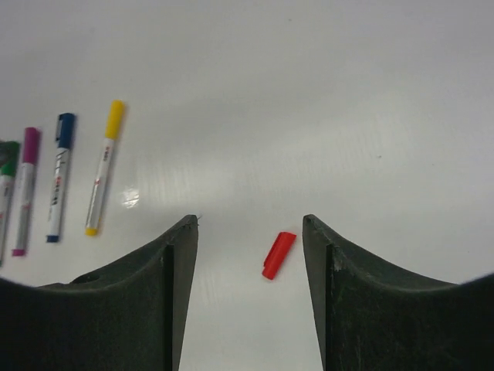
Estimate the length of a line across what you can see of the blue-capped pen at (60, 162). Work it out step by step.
Physical span ≈ 13.9 cm
Edges: (50, 241), (67, 113)
Span in pixels = √((67 - 50)² + (241 - 113)²) = 129 px
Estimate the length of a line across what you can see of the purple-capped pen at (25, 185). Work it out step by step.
Physical span ≈ 14.1 cm
Edges: (18, 255), (32, 127)
Span in pixels = √((32 - 18)² + (255 - 127)²) = 129 px
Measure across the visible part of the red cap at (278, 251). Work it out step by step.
Physical span ≈ 4.0 cm
Edges: (265, 276), (289, 232)
Span in pixels = √((289 - 265)² + (276 - 232)²) = 50 px
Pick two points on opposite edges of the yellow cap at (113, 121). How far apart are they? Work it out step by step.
Physical span ≈ 4.1 cm
Edges: (110, 137), (119, 100)
Span in pixels = √((119 - 110)² + (137 - 100)²) = 38 px
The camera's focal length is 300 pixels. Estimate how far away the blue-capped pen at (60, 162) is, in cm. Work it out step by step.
Distance = focal length · physical span / span in pixels = 300 · 13.9 / 129 = 32.3 cm
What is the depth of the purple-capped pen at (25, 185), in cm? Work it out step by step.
Distance = focal length · physical span / span in pixels = 300 · 14.1 / 129 = 32.8 cm
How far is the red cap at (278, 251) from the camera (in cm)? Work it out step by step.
Distance = focal length · physical span / span in pixels = 300 · 4.0 / 50 = 24.0 cm
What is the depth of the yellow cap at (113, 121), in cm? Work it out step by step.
Distance = focal length · physical span / span in pixels = 300 · 4.1 / 38 = 32.4 cm
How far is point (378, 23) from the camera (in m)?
0.277
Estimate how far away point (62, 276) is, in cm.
29.7
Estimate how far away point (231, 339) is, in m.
0.249
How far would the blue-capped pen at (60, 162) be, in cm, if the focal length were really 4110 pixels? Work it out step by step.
Distance = focal length · physical span / span in pixels = 4110 · 13.9 / 129 = 442.9 cm
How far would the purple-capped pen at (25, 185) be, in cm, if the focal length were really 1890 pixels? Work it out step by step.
Distance = focal length · physical span / span in pixels = 1890 · 14.1 / 129 = 206.6 cm
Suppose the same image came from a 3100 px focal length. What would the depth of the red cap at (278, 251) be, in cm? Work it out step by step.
Distance = focal length · physical span / span in pixels = 3100 · 4.0 / 50 = 248.0 cm
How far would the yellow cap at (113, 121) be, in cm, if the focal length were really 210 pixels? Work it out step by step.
Distance = focal length · physical span / span in pixels = 210 · 4.1 / 38 = 22.7 cm
